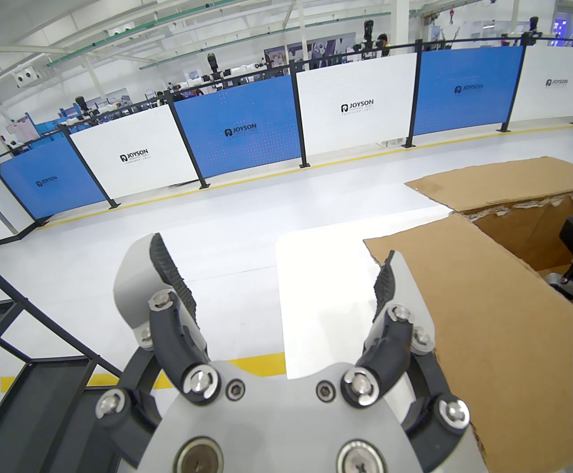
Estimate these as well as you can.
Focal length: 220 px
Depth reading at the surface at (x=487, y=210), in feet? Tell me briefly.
0.9 feet or so.
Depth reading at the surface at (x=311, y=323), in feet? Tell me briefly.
1.1 feet or so.
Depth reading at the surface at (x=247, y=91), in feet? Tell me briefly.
7.8 feet or so.
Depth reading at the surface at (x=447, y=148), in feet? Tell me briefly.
8.6 feet or so.
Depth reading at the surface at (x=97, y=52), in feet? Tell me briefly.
16.6 feet or so.
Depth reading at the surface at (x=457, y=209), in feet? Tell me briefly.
0.9 feet or so.
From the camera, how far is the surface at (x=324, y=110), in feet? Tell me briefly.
Looks like 8.3 feet.
